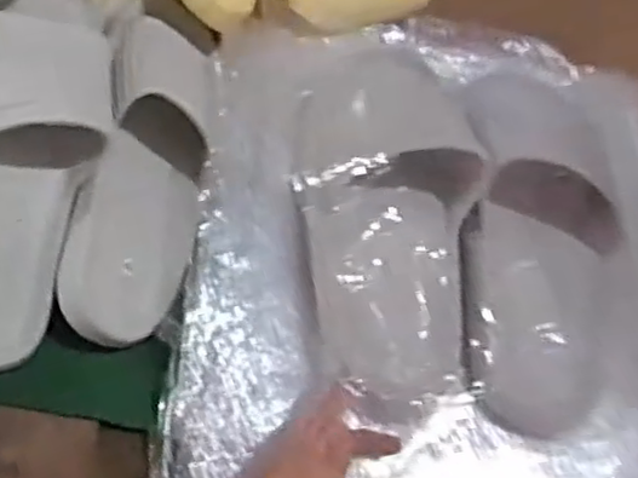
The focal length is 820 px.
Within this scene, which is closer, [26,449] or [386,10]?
[26,449]

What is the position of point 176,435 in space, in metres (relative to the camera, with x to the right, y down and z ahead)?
(-0.092, 0.127, 0.521)

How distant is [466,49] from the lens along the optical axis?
2.368ft

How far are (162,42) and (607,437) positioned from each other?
1.294 feet

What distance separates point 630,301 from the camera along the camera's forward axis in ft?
1.762

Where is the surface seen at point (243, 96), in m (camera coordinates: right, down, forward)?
(-0.055, -0.103, 0.595)

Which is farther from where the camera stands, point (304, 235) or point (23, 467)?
point (304, 235)

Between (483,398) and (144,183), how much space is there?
0.271 meters

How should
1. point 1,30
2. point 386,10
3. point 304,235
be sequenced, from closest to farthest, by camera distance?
1. point 1,30
2. point 304,235
3. point 386,10

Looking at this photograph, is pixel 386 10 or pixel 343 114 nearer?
pixel 343 114

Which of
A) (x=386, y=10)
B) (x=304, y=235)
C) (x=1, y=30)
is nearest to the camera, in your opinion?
(x=1, y=30)

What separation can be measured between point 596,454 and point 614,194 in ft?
0.605

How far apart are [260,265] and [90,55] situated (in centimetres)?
18.1

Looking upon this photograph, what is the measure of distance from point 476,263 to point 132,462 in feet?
0.863

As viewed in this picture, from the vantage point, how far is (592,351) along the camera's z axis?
539mm

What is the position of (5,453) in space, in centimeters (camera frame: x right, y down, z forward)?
(-20.5, 14.1, 51.0)

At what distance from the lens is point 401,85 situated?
0.601m

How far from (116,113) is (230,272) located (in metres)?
0.133

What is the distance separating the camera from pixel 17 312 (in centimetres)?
52.2

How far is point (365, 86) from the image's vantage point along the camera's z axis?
0.594 meters

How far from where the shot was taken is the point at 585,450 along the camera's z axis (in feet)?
1.803

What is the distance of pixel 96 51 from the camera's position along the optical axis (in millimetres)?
531

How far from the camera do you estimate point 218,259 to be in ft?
1.796
